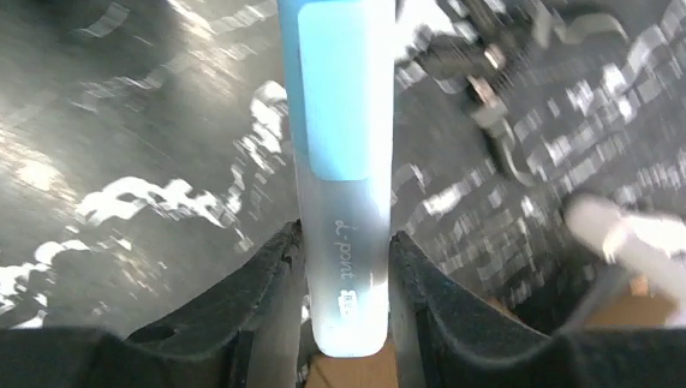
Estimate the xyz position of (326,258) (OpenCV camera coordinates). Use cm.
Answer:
(-0.4, 1.7, 13.6)

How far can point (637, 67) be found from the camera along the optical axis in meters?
0.371

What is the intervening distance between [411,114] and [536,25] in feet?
0.277

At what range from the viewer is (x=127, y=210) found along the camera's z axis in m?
0.213

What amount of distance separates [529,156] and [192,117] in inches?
9.42

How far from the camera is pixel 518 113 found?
1.055 ft

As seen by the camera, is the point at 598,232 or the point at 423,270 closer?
the point at 423,270

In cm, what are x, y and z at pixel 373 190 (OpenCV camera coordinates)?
(0.7, -0.1, 12.2)

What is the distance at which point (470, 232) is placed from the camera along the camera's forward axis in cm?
36.6

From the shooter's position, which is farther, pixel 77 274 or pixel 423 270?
pixel 77 274

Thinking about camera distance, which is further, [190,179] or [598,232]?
[598,232]

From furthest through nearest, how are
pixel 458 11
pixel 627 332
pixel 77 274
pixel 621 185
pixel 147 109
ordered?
pixel 621 185
pixel 458 11
pixel 77 274
pixel 147 109
pixel 627 332

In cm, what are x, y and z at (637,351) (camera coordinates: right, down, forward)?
(1.9, 1.0, 3.3)

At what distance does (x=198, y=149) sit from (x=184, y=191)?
0.020m

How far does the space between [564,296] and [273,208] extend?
39.2 centimetres

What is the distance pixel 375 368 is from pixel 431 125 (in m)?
0.178

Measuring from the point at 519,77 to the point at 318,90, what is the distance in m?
0.229

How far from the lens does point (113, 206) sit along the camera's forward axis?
208 mm

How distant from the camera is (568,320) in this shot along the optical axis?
0.579 metres

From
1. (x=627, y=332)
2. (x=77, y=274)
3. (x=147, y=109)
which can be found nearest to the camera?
(x=627, y=332)

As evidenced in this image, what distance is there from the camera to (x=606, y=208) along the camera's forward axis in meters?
0.419

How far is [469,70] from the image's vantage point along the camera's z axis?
265mm

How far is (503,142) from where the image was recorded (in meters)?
0.312
